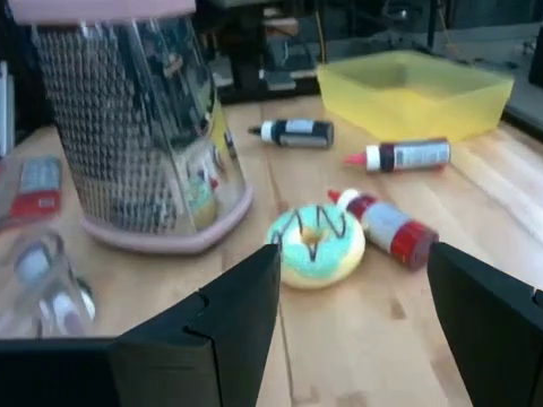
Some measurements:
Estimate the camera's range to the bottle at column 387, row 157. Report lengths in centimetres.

41.9

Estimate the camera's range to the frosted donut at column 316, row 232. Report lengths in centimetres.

30.9

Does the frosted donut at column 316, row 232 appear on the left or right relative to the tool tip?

left

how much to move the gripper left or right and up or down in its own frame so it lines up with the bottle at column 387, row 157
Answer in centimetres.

right by 5.6, then down by 4.7

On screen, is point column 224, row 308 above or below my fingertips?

below

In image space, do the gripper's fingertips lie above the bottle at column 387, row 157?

no

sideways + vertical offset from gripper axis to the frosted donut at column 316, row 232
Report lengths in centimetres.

left by 2.1, then down by 7.8

